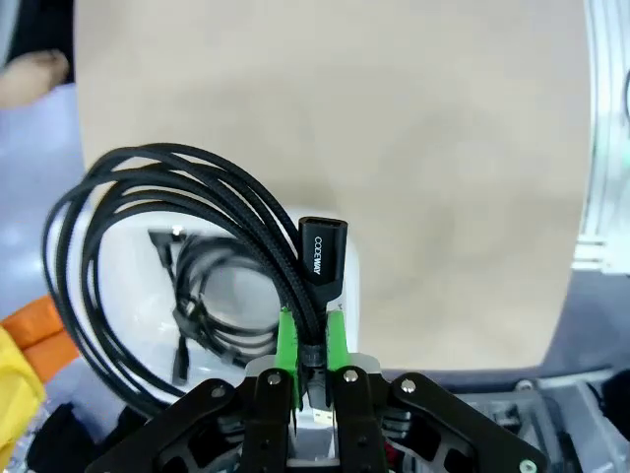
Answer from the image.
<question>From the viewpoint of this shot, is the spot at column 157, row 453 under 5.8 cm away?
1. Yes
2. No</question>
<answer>2.</answer>
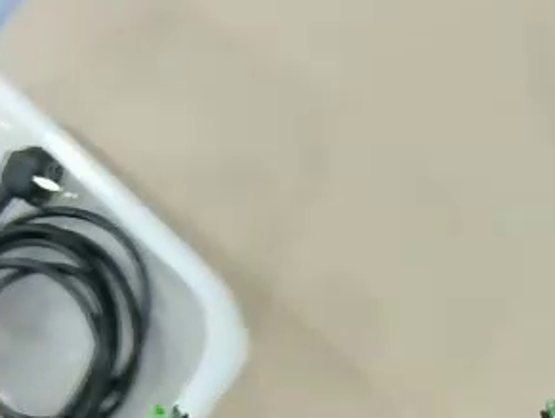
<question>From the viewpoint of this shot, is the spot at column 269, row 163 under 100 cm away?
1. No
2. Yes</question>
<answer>2.</answer>
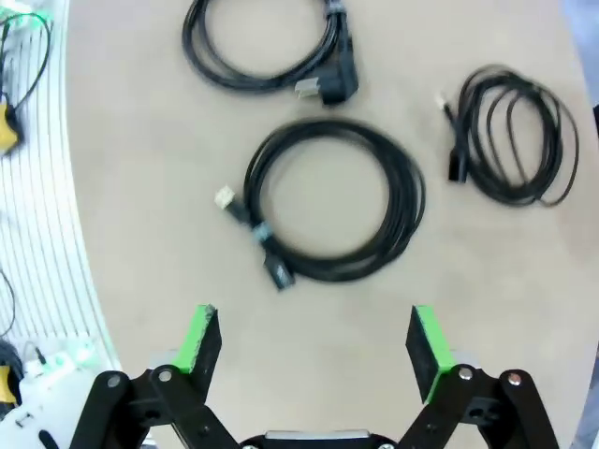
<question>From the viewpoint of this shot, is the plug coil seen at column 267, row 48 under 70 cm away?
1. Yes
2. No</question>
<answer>1.</answer>
